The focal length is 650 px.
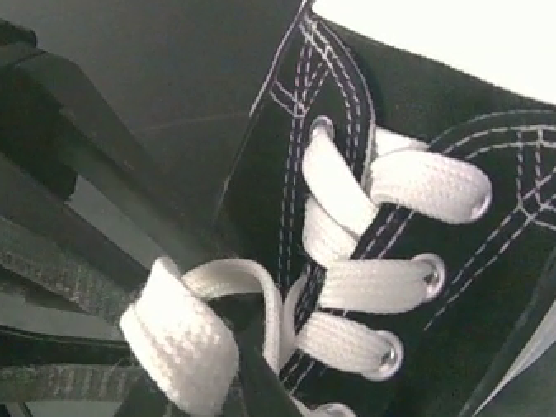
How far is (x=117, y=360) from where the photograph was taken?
132 millimetres

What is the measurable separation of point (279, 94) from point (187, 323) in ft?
0.278

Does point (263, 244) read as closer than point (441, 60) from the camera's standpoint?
No

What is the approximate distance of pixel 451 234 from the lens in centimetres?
12.5

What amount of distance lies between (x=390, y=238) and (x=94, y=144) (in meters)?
0.067

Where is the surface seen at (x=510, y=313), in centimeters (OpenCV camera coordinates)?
(4.3, 1.9, 12.9)

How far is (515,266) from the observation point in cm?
12.7

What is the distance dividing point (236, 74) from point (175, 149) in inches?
1.34

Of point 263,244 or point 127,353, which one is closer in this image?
point 127,353

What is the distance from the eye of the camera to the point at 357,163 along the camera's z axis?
135 millimetres

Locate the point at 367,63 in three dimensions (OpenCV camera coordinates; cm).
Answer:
(1.8, -3.1, 13.7)

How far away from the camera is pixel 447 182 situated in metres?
0.118

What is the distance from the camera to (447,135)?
121mm

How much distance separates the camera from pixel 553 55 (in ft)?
0.386

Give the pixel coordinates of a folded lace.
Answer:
(179, 330)

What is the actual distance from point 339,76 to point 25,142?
2.97 inches

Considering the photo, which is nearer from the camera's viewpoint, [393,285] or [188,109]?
[393,285]

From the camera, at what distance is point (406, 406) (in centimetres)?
13.4
